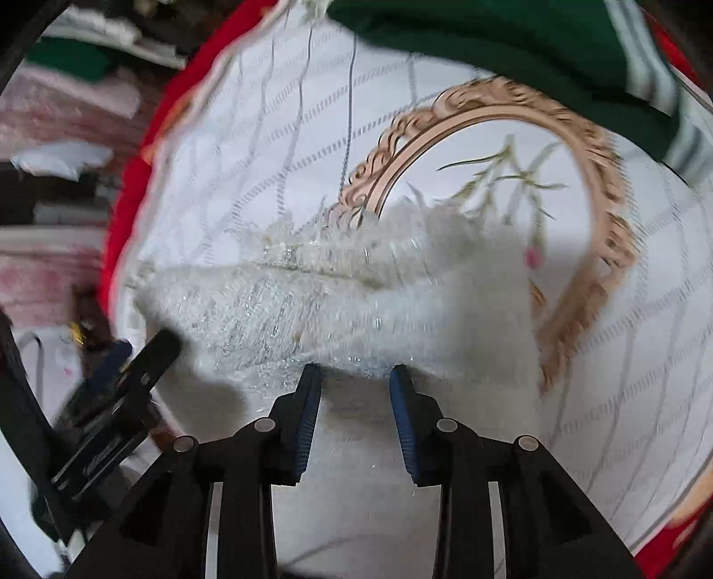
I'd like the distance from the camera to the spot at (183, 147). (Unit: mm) 291mm, roughly.
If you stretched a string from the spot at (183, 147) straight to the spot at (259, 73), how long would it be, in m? The distance is about 0.156m.
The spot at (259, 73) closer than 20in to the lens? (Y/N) Y
